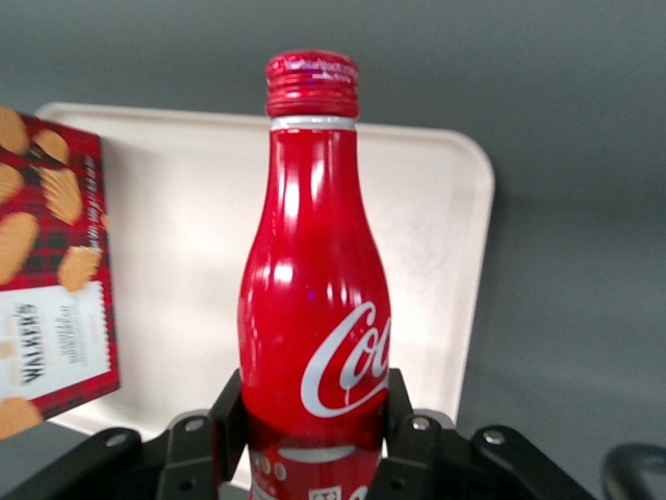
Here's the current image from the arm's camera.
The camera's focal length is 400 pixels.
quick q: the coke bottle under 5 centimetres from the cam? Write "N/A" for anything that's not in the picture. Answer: no
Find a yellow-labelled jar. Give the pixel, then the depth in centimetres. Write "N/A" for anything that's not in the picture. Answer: N/A
